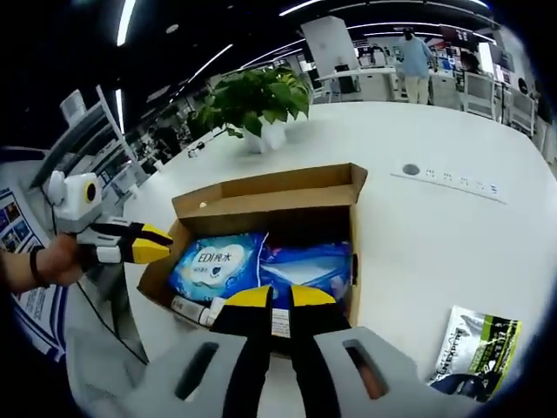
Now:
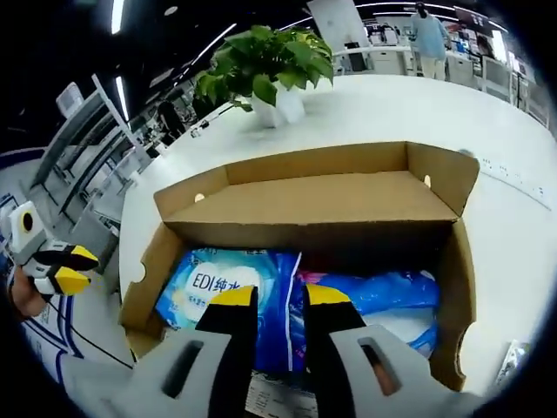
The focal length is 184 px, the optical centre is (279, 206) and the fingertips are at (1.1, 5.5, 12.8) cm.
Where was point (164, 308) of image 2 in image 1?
[174, 280]
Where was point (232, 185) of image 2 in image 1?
[226, 198]
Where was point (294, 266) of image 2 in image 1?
[263, 239]
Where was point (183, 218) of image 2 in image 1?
[194, 214]
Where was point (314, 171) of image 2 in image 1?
[285, 187]
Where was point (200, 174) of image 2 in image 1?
[203, 188]
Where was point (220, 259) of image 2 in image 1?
[218, 242]
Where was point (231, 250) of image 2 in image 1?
[225, 236]
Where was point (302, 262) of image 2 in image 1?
[269, 237]
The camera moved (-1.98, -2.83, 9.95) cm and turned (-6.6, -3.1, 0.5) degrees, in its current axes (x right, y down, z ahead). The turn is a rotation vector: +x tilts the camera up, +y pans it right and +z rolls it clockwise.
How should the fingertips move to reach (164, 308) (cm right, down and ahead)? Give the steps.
In image 1: (174, 280)
Lens distortion: too large to triangulate
Depth ≈ 15.3 cm
Right of the camera ≈ -13.0 cm
Down from the camera ≈ 11.6 cm
From the fingertips = (right, down, depth) − fingertips = (-13.0, 11.6, 15.3) − (1.1, 5.5, 12.8) = (-14.1, 6.1, 2.5) cm
Between the fingers? no
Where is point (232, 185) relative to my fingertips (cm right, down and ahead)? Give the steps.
In image 1: (226, 198)
Lens distortion: small
Without the rotation = (226, 198) rotated by (6.6, 3.1, -0.5) degrees = (236, 177)
Shift in y = 177 − 185 = -8 px, too small to triangulate
Depth ≈ 31.4 cm
Right of the camera = (x − centre x) × depth / focal length = (232 − 279) × 31.4 / 184 = -8.0 cm
Down from the camera = (y − centre y) × depth / focal length = (185 − 206) × 31.4 / 184 = -3.6 cm
From the fingertips = (right, down, depth) − fingertips = (-8.0, -3.6, 31.4) − (1.1, 5.5, 12.8) = (-9.1, -9.1, 18.6) cm
Between the fingers? no
